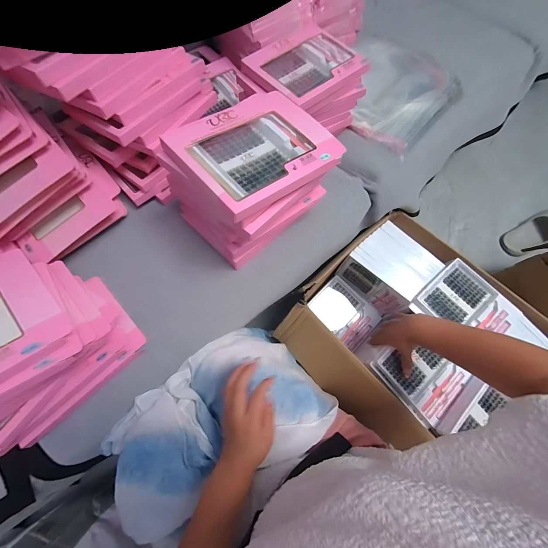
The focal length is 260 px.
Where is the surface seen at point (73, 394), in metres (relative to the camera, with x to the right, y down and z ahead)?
(-0.297, 0.178, 0.382)

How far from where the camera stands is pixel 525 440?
25.5 cm

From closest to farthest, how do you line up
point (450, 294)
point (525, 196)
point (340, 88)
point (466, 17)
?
point (340, 88) < point (450, 294) < point (466, 17) < point (525, 196)

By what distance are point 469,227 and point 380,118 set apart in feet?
2.376

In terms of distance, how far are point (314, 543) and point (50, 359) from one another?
34.4 centimetres

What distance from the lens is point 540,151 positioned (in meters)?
1.176

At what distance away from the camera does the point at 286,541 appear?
0.702 ft

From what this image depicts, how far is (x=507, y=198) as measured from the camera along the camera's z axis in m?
1.102

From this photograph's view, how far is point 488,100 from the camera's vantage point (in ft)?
2.548

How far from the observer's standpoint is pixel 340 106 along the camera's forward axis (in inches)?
20.35

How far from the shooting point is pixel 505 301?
0.577 metres

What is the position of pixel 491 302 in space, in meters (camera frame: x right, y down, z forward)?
(0.490, 0.063, 0.580)

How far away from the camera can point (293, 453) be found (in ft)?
1.323

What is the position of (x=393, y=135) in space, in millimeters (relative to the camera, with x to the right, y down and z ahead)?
(267, -309, 576)

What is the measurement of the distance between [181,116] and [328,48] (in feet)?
1.038

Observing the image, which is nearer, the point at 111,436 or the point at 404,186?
the point at 111,436

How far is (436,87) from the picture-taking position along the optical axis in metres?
0.667

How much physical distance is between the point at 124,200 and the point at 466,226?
1.202m

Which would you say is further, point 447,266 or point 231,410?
point 447,266

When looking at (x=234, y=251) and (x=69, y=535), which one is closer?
(x=234, y=251)

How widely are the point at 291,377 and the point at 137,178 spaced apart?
0.476 metres

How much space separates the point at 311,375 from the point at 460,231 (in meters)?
0.872

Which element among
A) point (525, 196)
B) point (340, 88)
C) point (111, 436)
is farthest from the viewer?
point (525, 196)
